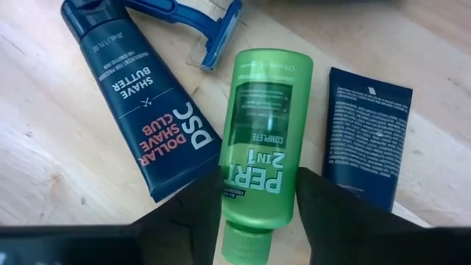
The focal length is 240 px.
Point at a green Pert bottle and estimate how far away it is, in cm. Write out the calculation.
Position in the image: (261, 140)
Endpoints: (220, 151), (298, 162)
Apparent span = sqrt((298 - 220)**2 + (162 - 151)**2) = 79 px
Actual span ~ 3.3 cm
Distance from the camera = focal length * actual span / apparent span = 240 * 3.3 / 79 = 10.0 cm
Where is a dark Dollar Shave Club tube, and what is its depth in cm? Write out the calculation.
Position in the image: (140, 96)
Endpoints: (107, 103), (171, 72)
Apparent span = sqrt((171 - 107)**2 + (103 - 72)**2) = 71 px
Actual span ~ 3.2 cm
Distance from the camera = focal length * actual span / apparent span = 240 * 3.2 / 71 = 10.8 cm
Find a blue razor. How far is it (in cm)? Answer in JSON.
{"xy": [213, 26], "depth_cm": 12.0}
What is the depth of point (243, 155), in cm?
9.7
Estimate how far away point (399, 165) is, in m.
0.108
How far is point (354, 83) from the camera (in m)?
0.117
